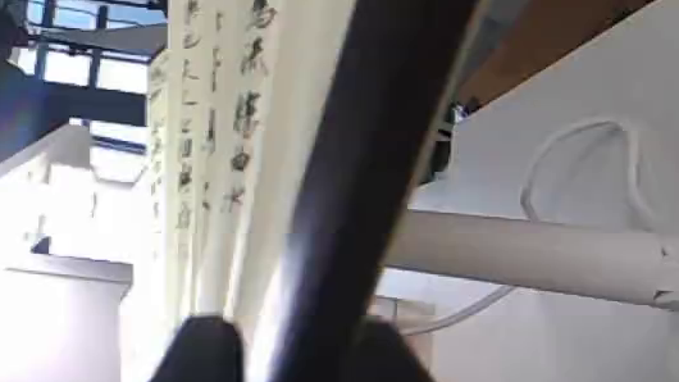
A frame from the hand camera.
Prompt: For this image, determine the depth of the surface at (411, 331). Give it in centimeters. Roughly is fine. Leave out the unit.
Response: 126

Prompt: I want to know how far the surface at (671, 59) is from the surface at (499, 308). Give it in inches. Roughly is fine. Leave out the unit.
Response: 14

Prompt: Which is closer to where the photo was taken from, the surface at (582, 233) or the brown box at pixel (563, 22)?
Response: surface at (582, 233)

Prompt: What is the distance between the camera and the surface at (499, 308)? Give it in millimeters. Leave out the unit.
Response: 959

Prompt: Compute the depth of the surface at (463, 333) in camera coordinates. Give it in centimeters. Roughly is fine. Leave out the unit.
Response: 106

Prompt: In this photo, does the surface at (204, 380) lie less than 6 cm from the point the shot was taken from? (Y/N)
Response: N

